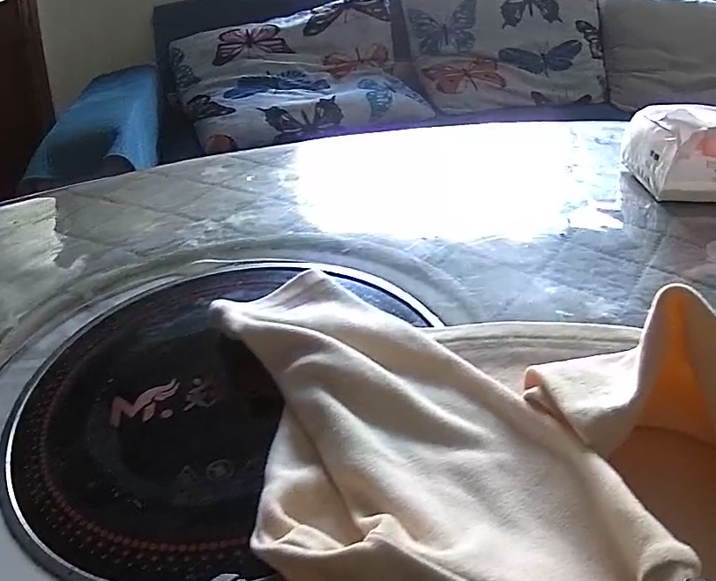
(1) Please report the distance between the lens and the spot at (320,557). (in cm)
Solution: The spot at (320,557) appears at a camera distance of 19.3 cm.
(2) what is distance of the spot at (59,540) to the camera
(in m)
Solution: Seen from the camera, the spot at (59,540) lies at a depth of 0.244 m.
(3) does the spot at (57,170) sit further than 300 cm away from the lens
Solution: no
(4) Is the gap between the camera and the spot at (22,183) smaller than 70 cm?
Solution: no
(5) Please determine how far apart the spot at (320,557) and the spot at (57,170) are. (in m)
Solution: In the real scene, the spot at (320,557) and the spot at (57,170) are separated by 1.177 m, point to point.
